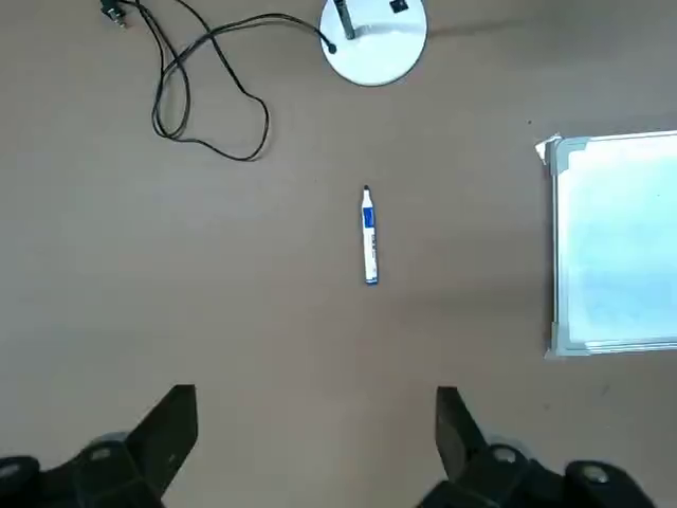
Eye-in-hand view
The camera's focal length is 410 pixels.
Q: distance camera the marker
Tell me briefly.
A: 22.2 inches, roughly.
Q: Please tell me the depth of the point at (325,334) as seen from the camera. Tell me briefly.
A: It's about 23.4 inches away.
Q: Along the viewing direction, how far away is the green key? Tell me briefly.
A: This photo doesn't show any green key.
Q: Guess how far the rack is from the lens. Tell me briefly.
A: I can't see the rack here.
